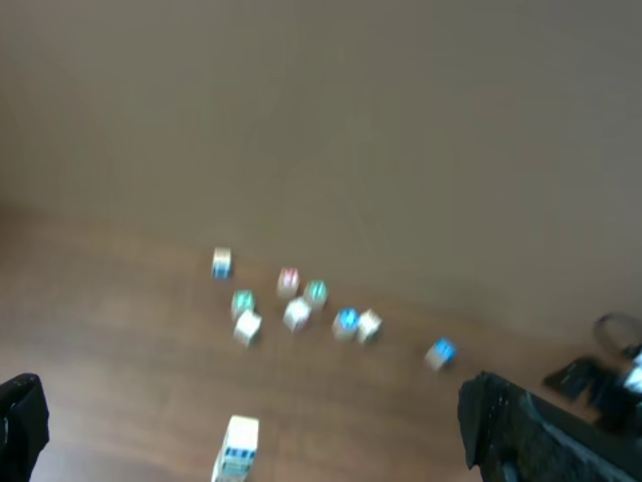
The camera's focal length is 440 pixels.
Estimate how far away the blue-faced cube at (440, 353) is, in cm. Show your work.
True size ≈ 5.4 cm
Endpoints: (429, 365), (452, 342)
Apparent size = sqrt((452 - 429)^2 + (365 - 342)^2) = 33 px
Distance from the camera = focal length * true size / apparent size = 440 * 5.4 / 33 = 72.0 cm
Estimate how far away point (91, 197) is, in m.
0.768
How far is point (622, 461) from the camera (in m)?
0.059
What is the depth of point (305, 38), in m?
0.534
